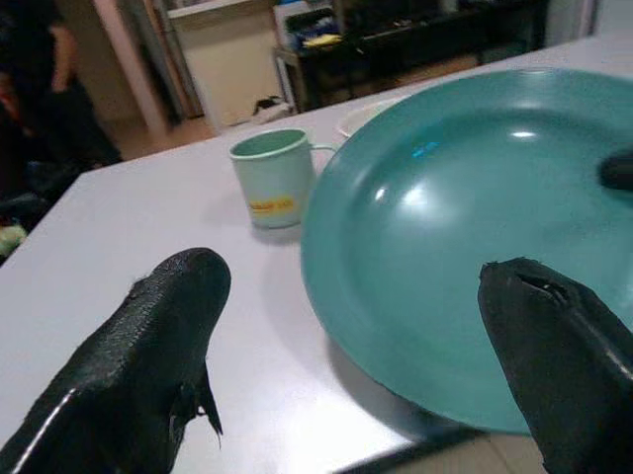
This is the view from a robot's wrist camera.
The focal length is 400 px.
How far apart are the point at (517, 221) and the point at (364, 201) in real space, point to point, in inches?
3.6 in
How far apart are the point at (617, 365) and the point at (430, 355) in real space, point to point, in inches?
5.8 in
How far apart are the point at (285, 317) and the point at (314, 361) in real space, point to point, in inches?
1.7 in
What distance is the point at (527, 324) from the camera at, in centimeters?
7.8 cm
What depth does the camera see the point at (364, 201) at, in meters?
0.258 m
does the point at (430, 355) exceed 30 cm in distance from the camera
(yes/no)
No
